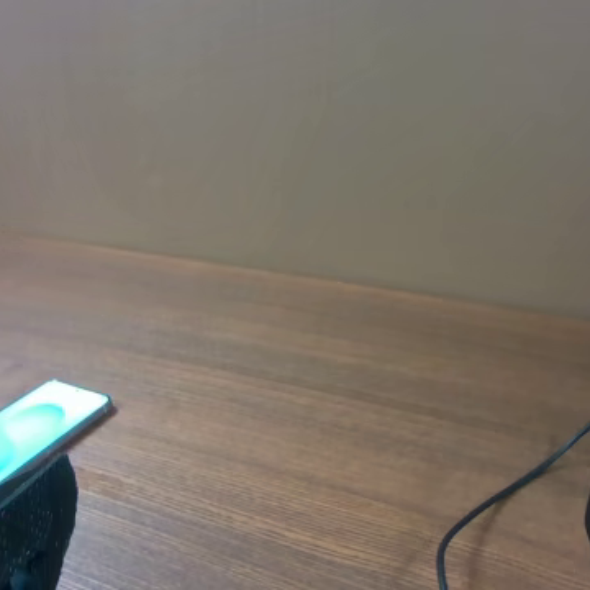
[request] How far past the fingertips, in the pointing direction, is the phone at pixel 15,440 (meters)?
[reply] about 0.218 meters
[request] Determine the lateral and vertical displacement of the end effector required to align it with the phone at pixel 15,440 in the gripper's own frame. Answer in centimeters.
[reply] left: 22.2 centimeters; down: 17.4 centimeters
